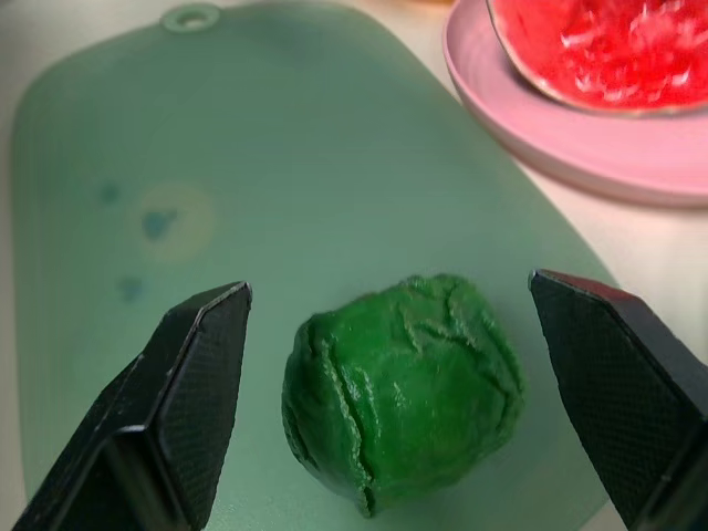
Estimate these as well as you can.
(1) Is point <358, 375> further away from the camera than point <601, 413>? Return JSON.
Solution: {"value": true}
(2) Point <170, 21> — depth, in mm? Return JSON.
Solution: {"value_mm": 273}
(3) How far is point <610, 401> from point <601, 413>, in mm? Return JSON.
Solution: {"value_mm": 4}
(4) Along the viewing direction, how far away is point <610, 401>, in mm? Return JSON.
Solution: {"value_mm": 71}
